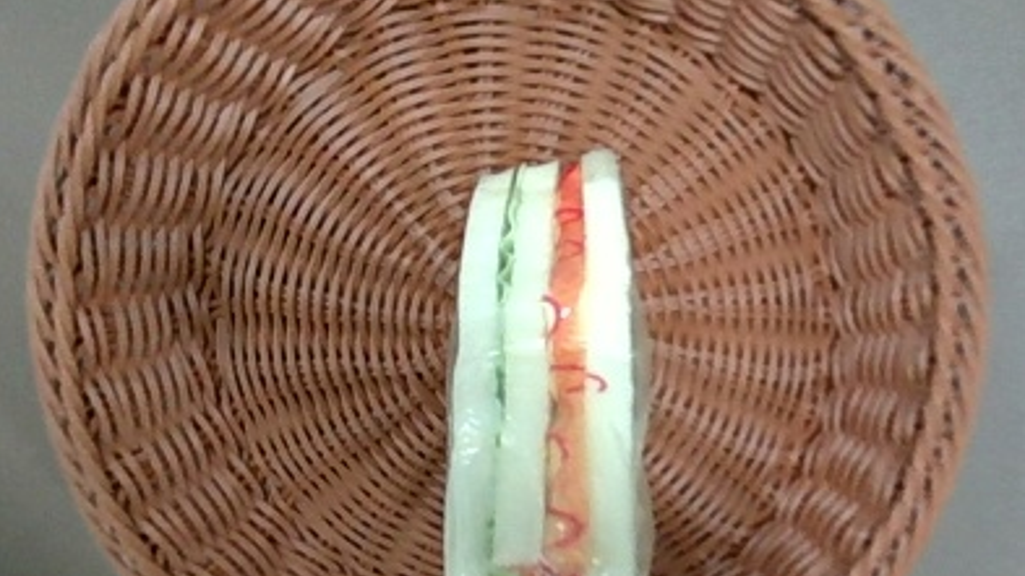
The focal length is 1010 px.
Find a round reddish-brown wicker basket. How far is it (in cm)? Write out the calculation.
Position in the image: (126, 301)
Opposite edges: (37, 377), (976, 220)
Span in the image = √((976 - 37)² + (377 - 220)²) = 952 px
True span ≈ 29.0 cm
Distance = focal length × true span / span in the image = 1010 × 29.0 / 952 = 30.8 cm
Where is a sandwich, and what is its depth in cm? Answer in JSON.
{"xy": [554, 410], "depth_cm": 27.1}
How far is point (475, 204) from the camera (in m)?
0.315
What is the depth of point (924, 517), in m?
0.315
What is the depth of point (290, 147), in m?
0.337
